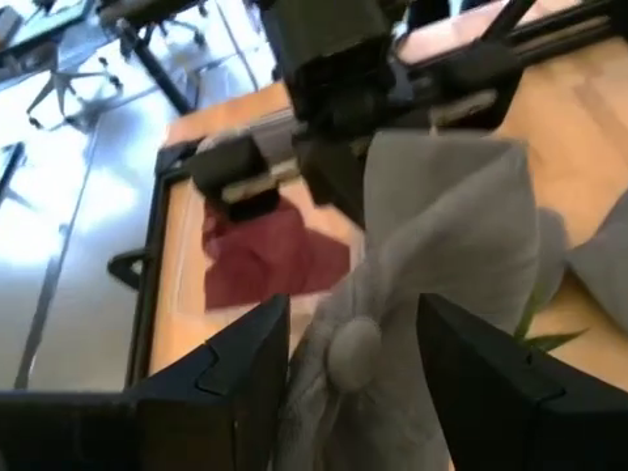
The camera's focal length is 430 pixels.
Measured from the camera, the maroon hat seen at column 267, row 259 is 16.5 in away.
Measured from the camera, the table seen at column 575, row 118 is 21.0 in away.
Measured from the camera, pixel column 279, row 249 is 16.8 in away.
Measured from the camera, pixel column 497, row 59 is 8.9 in away.
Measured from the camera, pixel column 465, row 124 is 10.2 in away.
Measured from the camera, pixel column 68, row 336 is 69.6 in away.
